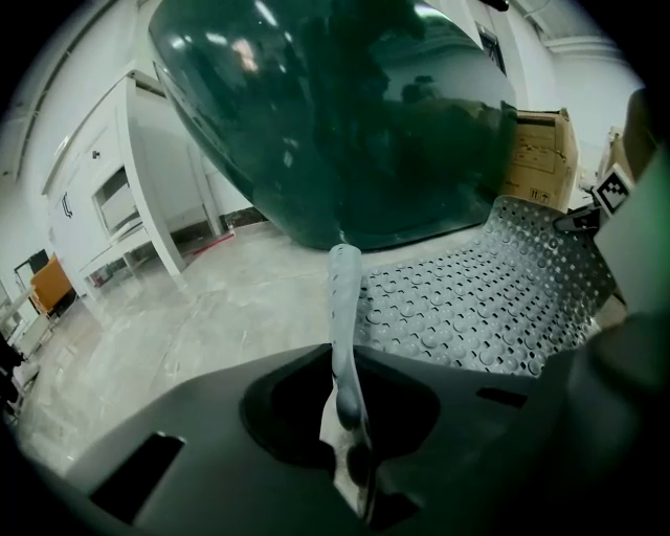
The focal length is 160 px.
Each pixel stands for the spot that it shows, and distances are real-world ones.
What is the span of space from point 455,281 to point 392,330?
0.566 ft

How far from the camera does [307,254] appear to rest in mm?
413

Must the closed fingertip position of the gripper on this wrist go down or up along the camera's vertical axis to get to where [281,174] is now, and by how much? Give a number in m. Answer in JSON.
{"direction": "up", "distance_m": 0.231}

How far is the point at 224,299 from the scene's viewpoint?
0.977 feet

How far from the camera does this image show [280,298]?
0.285 meters

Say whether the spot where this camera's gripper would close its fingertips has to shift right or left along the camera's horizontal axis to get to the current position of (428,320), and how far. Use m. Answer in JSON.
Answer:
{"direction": "right", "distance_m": 0.126}

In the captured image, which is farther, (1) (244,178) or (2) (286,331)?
(1) (244,178)

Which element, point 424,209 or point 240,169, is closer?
point 240,169

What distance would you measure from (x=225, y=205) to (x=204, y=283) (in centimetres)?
61.3

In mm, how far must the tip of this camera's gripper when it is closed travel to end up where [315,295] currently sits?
178

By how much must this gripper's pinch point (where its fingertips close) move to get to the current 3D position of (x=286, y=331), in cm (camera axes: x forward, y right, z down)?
(11.4, -8.2, 4.2)

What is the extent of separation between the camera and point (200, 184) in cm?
63.8

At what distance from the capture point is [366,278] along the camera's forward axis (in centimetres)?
29.6

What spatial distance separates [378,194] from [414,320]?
236 millimetres

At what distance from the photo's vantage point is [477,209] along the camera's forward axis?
40.1cm

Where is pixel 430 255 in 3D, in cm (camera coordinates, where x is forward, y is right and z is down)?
(33.0, 21.8, -2.8)

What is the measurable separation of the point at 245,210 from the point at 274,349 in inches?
33.31

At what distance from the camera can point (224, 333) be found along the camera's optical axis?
0.226 meters

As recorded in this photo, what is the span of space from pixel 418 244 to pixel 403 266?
132mm

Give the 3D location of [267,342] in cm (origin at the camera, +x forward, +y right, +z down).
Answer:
(20.9, -9.9, 11.0)

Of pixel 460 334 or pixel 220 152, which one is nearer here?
pixel 460 334

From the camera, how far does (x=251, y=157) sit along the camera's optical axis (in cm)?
24.6

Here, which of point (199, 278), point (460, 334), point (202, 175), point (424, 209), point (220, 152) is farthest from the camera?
point (202, 175)

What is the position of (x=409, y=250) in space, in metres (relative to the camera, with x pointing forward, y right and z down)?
(0.375, 0.187, -0.044)

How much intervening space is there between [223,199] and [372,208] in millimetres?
863

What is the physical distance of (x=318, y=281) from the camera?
0.315m

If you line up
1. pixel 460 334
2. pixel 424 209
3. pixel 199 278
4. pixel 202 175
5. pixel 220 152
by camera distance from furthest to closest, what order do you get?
pixel 202 175 → pixel 199 278 → pixel 424 209 → pixel 220 152 → pixel 460 334
